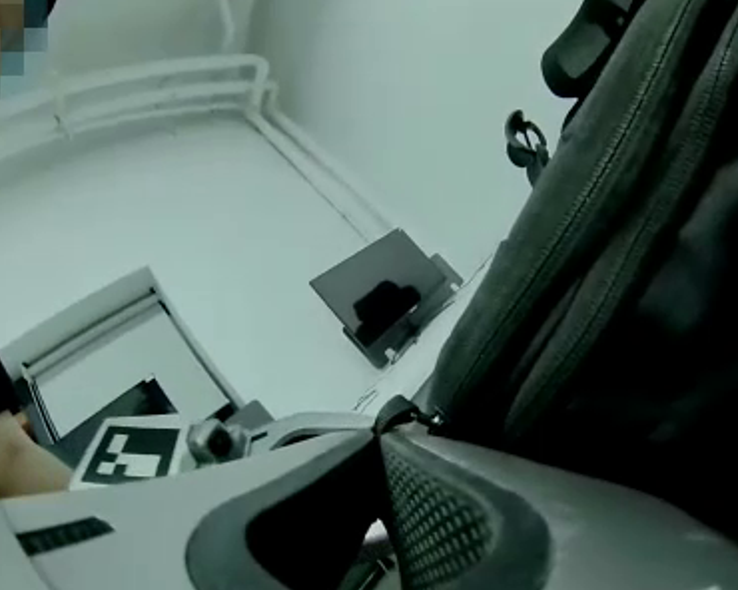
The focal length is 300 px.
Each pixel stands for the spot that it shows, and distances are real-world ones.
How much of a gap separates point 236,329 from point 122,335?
59.6 centimetres

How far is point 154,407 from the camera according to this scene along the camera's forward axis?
2.491 ft

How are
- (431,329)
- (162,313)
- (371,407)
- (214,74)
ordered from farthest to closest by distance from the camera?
(214,74), (162,313), (431,329), (371,407)

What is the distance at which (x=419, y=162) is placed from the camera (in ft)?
5.702

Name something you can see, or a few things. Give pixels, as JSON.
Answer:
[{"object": "dark grey backpack", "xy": [713, 206]}]

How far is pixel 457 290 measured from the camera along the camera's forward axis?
5.450 feet

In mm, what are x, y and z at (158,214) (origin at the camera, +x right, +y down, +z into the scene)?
(-1130, -422, 1402)

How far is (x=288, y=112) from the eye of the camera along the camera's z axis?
2179mm

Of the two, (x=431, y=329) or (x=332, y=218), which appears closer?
(x=431, y=329)

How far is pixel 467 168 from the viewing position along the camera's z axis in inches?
62.45

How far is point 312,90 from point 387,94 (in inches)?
26.83

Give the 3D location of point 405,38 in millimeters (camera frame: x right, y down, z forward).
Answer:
(209, -1503, 1425)

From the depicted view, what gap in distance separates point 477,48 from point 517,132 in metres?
0.759

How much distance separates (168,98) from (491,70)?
198.4 cm

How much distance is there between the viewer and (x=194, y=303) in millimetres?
1261

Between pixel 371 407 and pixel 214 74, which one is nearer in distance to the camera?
pixel 371 407

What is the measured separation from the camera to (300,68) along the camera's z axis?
75.89 inches

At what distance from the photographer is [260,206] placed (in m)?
1.686
